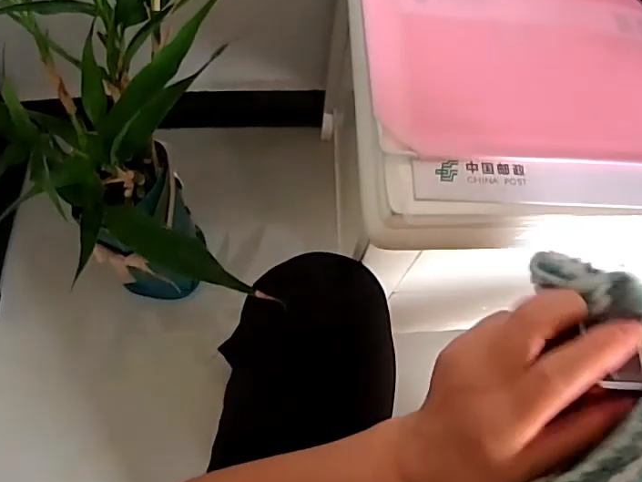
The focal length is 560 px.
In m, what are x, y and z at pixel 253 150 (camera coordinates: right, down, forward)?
(-0.150, -0.200, 1.219)

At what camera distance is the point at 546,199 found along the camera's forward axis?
0.329 metres

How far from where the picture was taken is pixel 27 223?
802 millimetres

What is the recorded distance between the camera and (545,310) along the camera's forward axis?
21.2cm

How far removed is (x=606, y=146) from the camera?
34.5 centimetres

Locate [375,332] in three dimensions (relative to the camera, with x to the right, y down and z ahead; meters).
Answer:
(0.042, 0.072, 0.434)

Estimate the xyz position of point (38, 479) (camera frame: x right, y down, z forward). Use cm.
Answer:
(-42.4, 35.7, 70.3)

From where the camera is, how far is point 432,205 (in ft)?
1.050

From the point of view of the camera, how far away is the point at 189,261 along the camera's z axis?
38.4 cm

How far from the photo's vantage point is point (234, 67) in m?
0.799

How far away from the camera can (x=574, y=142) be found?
13.56 inches

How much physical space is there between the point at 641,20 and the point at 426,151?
259mm

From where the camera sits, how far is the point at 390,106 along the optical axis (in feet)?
1.117
